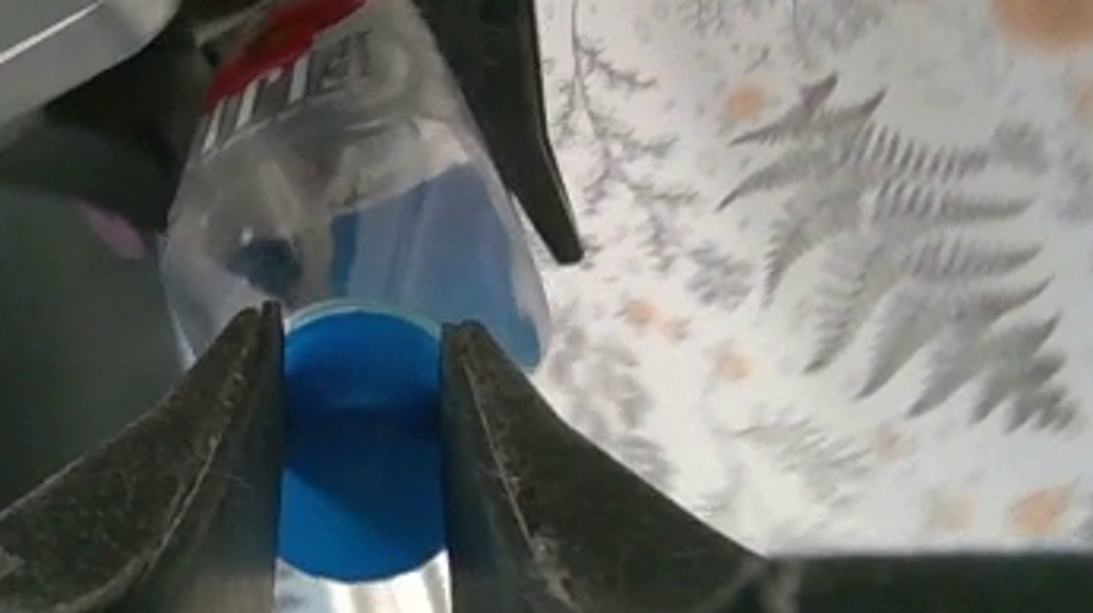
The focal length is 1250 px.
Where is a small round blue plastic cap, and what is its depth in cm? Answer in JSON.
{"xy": [352, 412], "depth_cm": 10.9}
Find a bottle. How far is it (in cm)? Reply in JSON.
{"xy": [339, 197], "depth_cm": 19.0}
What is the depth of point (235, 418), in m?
0.105
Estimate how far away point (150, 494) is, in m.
0.089
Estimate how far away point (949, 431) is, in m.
0.437
